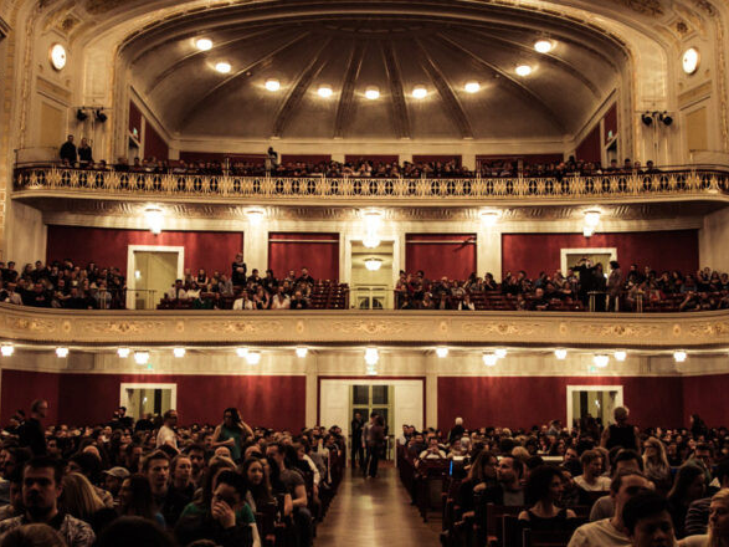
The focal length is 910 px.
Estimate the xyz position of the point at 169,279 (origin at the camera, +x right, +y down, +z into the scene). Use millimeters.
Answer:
(-6279, 180, 29447)

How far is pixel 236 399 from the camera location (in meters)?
26.5

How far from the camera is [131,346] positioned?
78.2ft

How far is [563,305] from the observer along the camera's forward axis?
24048mm

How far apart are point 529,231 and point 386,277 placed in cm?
495

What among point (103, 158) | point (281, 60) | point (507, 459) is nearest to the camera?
point (507, 459)

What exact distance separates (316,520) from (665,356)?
1656cm

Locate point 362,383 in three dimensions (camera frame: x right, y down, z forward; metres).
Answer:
(-0.07, 3.23, 26.81)

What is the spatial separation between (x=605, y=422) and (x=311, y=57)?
16.2 meters

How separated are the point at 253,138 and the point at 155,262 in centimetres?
815

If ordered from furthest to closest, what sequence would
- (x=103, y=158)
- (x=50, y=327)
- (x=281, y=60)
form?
(x=281, y=60) → (x=103, y=158) → (x=50, y=327)

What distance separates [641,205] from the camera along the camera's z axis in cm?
2732

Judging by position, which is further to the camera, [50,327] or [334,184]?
[334,184]

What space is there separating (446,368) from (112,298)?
9.64m

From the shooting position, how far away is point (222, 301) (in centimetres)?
2438

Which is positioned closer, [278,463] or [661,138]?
[278,463]

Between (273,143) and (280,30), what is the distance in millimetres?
5348

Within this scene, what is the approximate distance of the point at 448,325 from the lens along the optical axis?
2353cm

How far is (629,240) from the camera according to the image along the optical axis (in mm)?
28849

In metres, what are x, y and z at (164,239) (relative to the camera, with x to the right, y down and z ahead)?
(-6.33, -1.08, 28.95)

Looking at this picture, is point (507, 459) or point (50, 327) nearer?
point (507, 459)

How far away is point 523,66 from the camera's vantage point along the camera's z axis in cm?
3217

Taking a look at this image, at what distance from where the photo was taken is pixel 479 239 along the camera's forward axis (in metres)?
29.4
